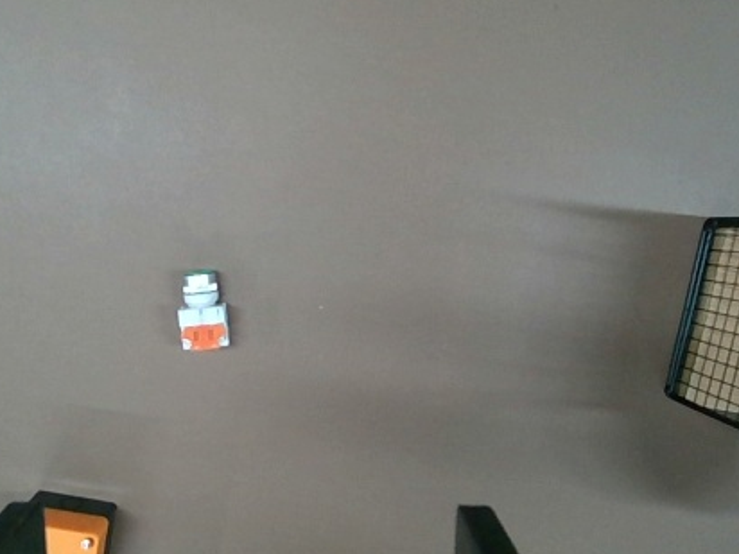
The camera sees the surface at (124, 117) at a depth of 55.2 centimetres.
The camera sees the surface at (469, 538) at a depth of 13.9 centimetres.
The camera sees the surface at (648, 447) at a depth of 63.4 centimetres.
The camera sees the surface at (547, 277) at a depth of 61.0 centimetres.
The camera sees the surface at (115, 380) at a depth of 57.0 centimetres.
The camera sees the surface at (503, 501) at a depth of 62.2 centimetres.
